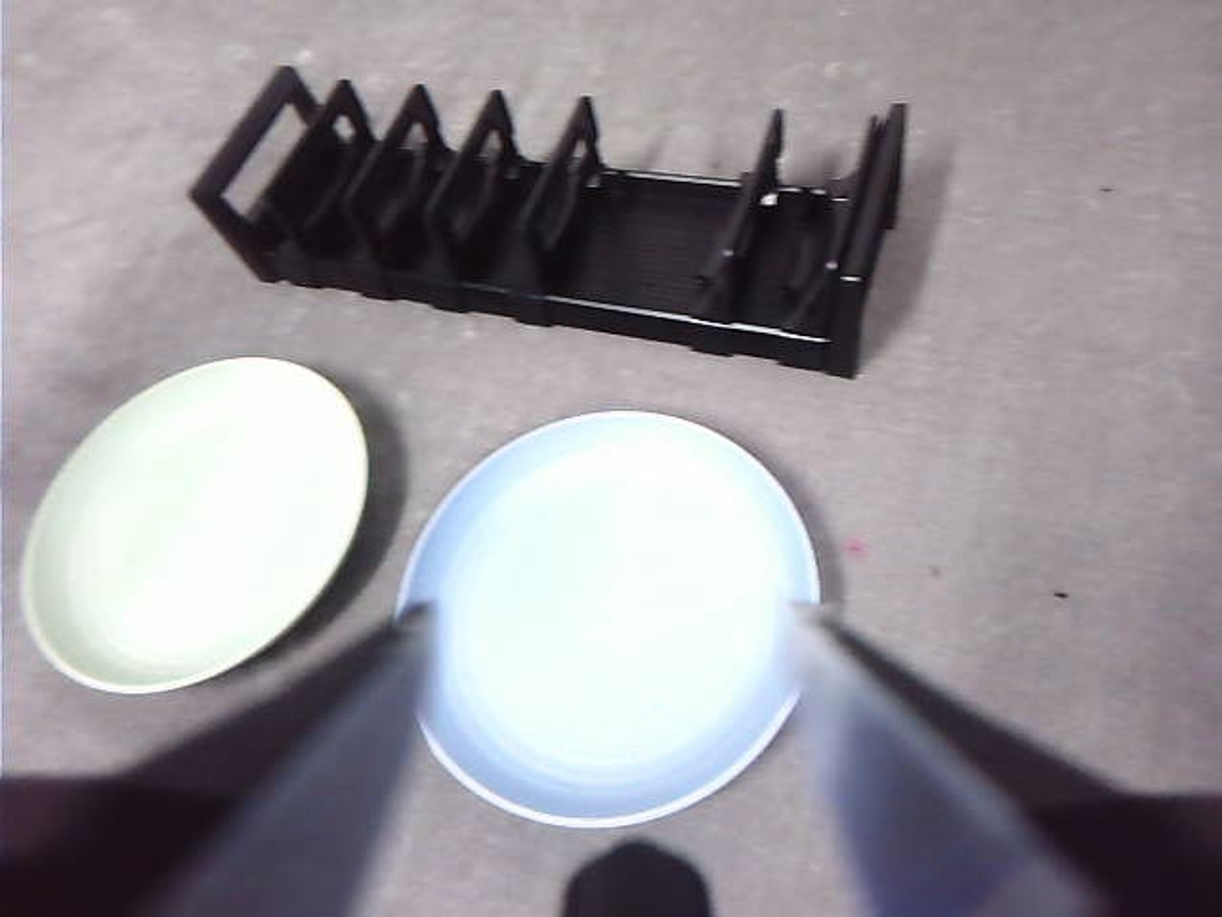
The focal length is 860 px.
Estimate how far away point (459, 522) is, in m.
0.452
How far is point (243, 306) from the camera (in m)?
0.571
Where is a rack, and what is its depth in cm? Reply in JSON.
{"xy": [545, 237], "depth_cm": 49.5}
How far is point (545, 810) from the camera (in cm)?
37.2
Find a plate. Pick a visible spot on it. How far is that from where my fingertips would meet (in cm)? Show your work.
Where the fingertips would meet: pixel (625, 621), depth ≈ 13.4 cm
Plate: pixel (608, 577), depth ≈ 42.8 cm
Ahead = object depth - fingertip depth = 42.8 - 13.4 = 29.4 cm
Right of the fingertips ≈ -0.9 cm
Down from the fingertips ≈ 3.5 cm
Distance = sqrt(ahead^2 + right^2 + down^2) = sqrt(29.4^2 + (-0.9)^2 + 3.5^2) = 29.6 cm
